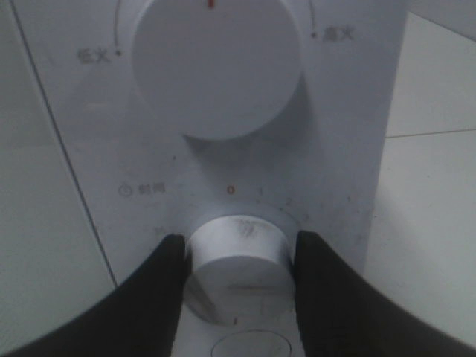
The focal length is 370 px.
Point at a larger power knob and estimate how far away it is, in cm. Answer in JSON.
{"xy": [216, 64], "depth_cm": 7.8}
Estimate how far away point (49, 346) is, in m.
0.062
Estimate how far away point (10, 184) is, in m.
0.113
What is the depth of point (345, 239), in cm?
13.0
